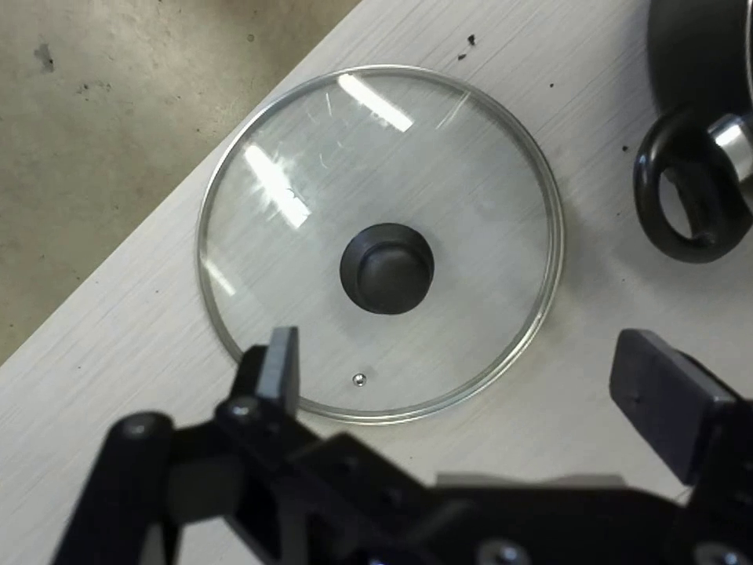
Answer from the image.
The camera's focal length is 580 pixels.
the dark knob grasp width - 58 millimeters
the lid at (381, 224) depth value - 357 millimeters
